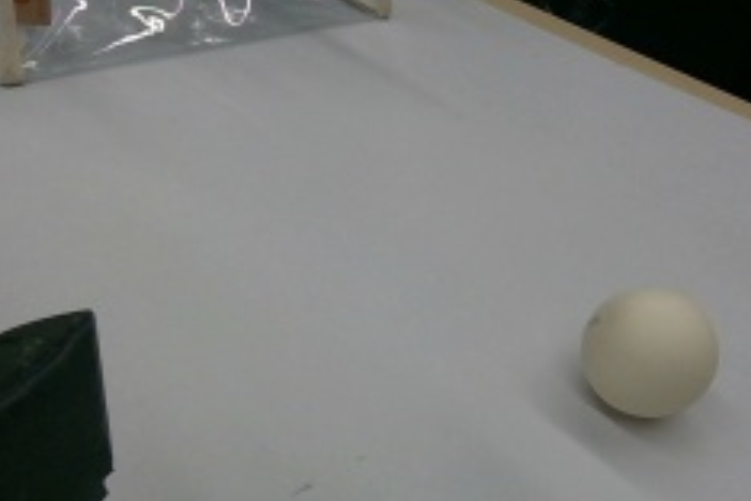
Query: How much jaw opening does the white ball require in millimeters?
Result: 38
